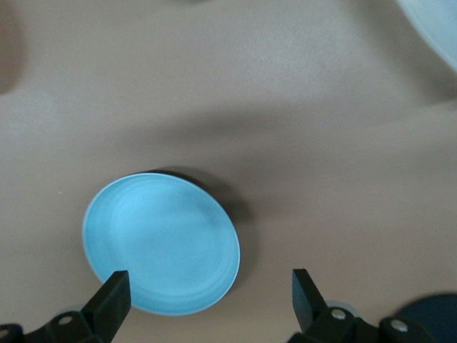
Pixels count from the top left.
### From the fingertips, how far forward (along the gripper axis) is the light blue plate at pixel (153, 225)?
19.0 cm from the fingertips.

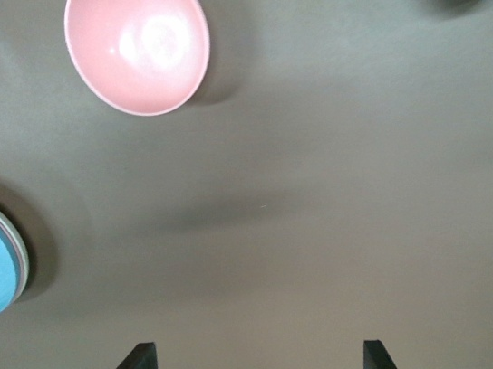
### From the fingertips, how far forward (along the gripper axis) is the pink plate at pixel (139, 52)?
23.2 cm from the fingertips.

